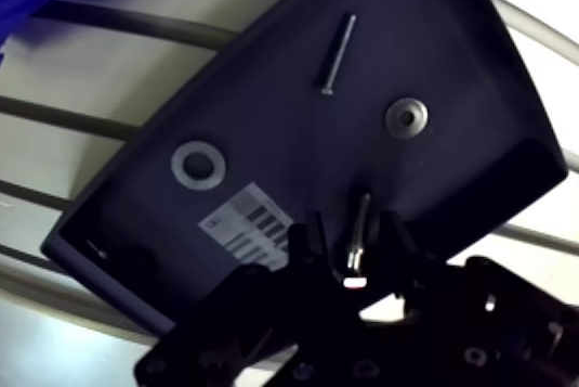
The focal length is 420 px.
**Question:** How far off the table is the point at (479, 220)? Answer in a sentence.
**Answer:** The point at (479, 220) is 24 millimetres above the table.

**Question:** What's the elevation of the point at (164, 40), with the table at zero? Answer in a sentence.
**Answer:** The point at (164, 40) is 0 millimetres above the table.

